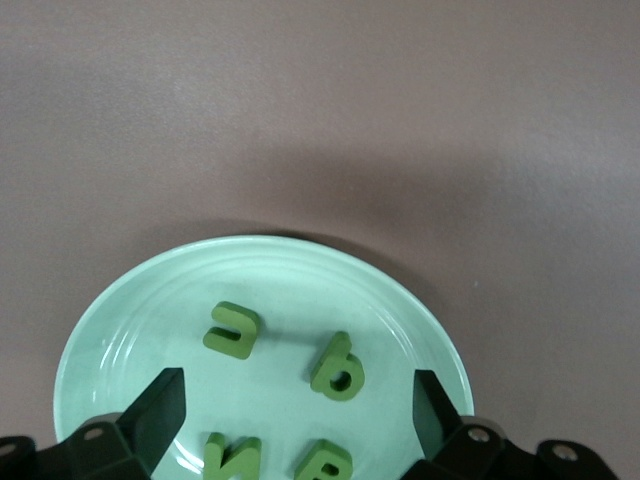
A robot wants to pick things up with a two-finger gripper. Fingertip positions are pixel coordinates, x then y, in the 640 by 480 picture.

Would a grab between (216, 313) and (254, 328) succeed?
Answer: No

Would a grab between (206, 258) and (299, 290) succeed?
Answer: No

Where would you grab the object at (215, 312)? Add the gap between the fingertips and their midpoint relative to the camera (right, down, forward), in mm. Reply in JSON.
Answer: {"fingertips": [[189, 312], [277, 344]], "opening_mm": 46, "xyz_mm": [-44, 42, 192]}

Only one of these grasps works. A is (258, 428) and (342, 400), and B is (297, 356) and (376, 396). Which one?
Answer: B

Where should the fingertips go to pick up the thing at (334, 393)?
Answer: [[302, 347], [383, 387]]

